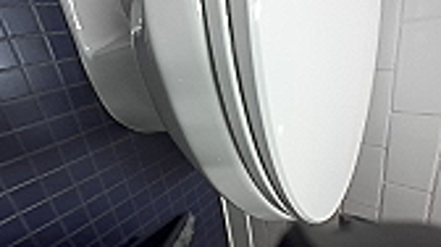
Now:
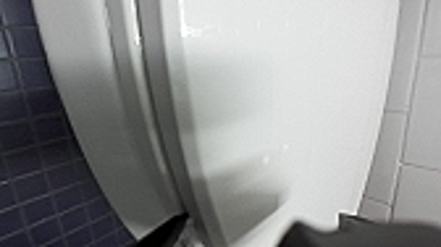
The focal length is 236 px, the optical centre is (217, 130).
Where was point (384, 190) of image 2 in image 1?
[379, 137]
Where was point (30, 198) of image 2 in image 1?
[83, 179]
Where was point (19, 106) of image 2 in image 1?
[64, 101]
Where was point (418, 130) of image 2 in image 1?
[404, 83]
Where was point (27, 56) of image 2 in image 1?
[64, 57]
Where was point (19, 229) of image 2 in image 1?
[79, 205]
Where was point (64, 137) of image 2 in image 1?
[102, 125]
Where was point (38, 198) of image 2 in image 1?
[89, 178]
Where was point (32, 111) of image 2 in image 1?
[74, 105]
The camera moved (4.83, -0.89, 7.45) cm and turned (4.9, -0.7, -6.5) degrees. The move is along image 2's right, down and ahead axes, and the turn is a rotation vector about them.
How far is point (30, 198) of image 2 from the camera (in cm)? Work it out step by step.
In image 1: (83, 179)
Lens distortion: small
Corrected for the turn = (83, 179) rotated by (-4.9, 0.7, 6.5) degrees = (78, 184)
Disparity in x = 78 - 30 = 48 px
Pixels from centre = 78 - 217 = -139 px
Depth = (focal length * move right - pixels from centre * move ahead) / disparity = (236 * 4.83 - (-139) * 7.45) / 48 = (1139.88 - (-1035.55)) / 48 = 2175.43 / 48 = 45.3 cm
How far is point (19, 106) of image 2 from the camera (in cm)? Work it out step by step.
In image 1: (64, 101)
Lens distortion: small
Corrected for the turn = (64, 101) rotated by (-4.9, 0.7, 6.5) degrees = (73, 105)
Disparity in x = 73 - 19 = 54 px
Pixels from centre = 73 - 217 = -144 px
Depth = (focal length * move right - pixels from centre * move ahead) / disparity = (236 * 4.83 - (-144) * 7.45) / 54 = (1139.88 - (-1072.8)) / 54 = 2212.68 / 54 = 41.0 cm
